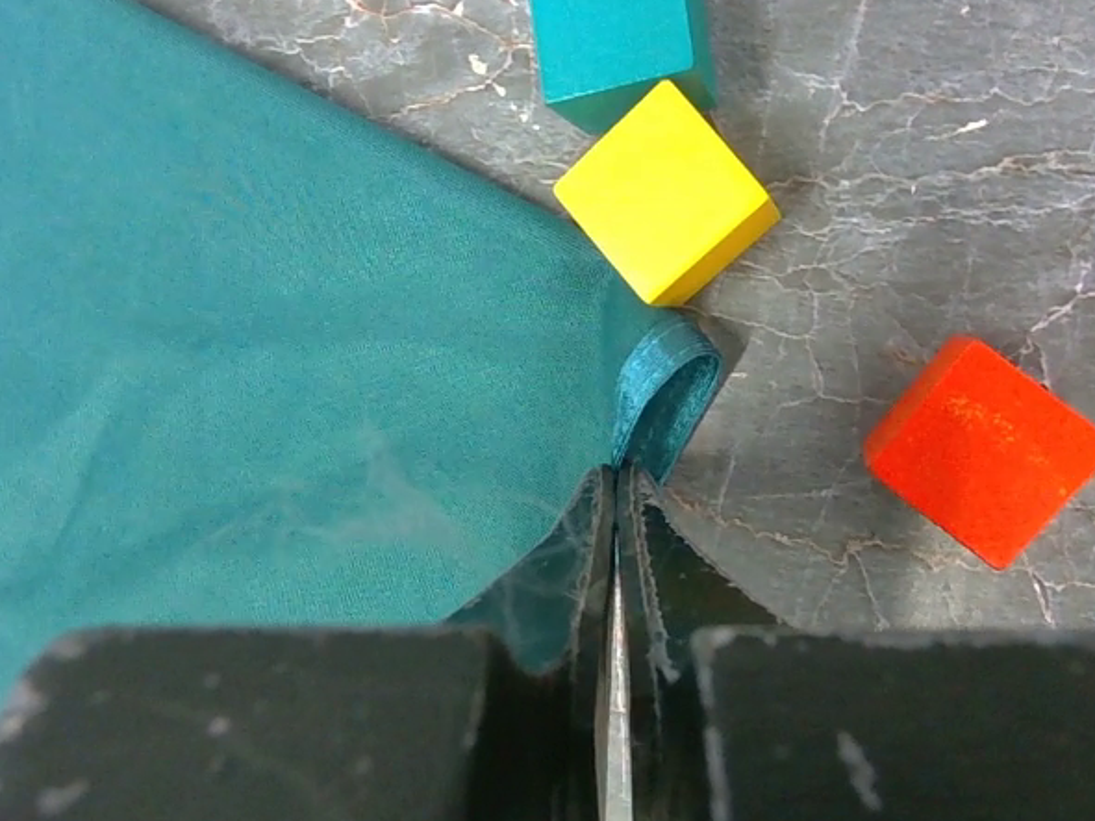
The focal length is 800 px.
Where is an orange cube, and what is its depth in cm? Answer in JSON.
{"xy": [981, 449], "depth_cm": 11.5}
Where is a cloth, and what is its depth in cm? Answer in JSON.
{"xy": [251, 369], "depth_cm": 17.4}
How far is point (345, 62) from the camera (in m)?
0.163
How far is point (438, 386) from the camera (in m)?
0.163
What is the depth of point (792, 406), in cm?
14.7
